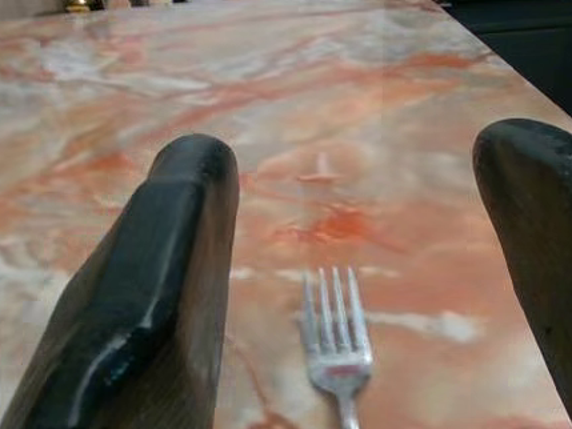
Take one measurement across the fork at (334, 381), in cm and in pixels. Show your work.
Real span: about 2.1 cm
Edge pixels: (313, 385), (370, 376)
Span in pixels = sqrt((370 - 313)^2 + (385 - 376)^2) = 58 px
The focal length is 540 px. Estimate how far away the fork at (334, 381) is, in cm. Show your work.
Distance from the camera = focal length * real span / span in pixels = 540 * 2.1 / 58 = 19.6 cm
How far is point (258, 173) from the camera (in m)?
0.337
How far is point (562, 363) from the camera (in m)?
0.075
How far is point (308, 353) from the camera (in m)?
0.205
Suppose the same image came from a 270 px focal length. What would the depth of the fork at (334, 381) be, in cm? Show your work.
Distance from the camera = focal length * real span / span in pixels = 270 * 2.1 / 58 = 9.8 cm
